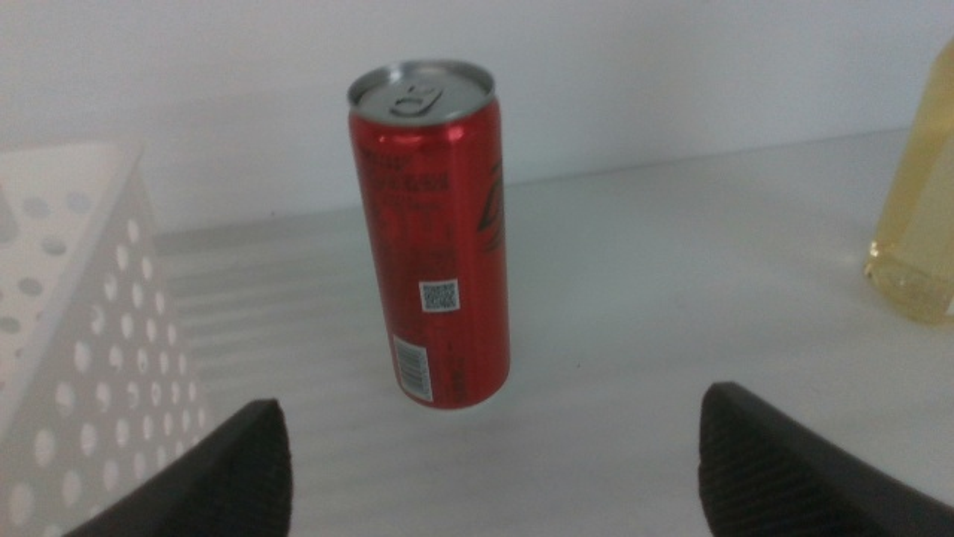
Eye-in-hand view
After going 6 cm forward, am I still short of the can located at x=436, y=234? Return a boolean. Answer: true
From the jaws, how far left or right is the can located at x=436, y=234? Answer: left: 1.8 cm
